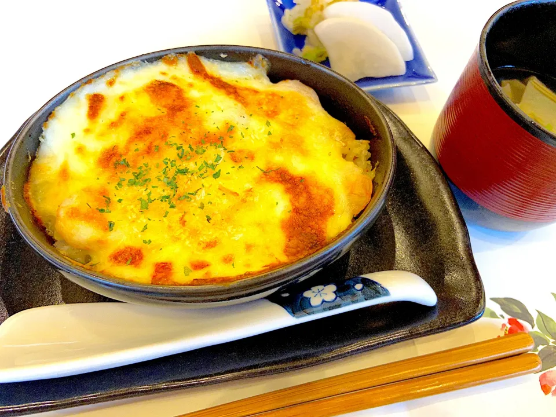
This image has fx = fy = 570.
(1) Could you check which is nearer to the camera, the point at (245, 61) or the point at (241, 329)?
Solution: The point at (241, 329)
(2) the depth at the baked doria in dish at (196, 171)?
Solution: 27 cm
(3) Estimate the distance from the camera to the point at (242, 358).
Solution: 24 cm
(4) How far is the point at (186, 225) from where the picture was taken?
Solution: 25 cm
